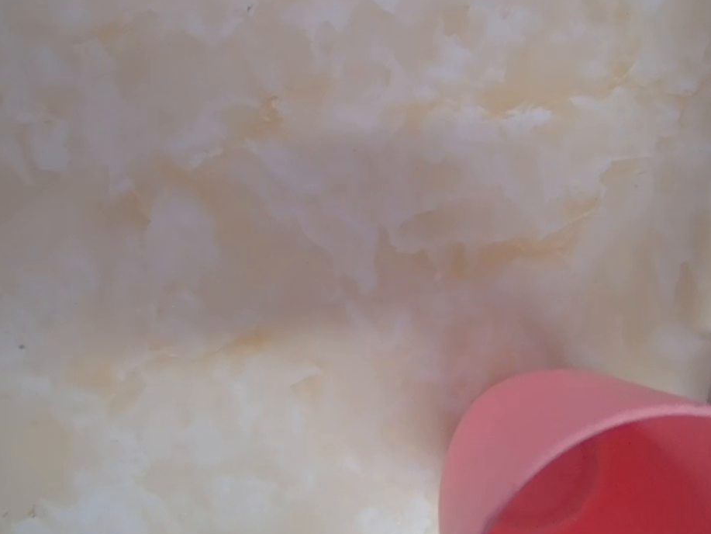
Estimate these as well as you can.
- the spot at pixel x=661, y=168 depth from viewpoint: 7.0 in
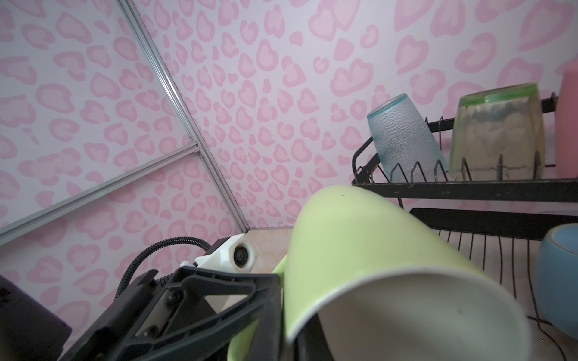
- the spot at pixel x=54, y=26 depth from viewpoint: 21.3 in
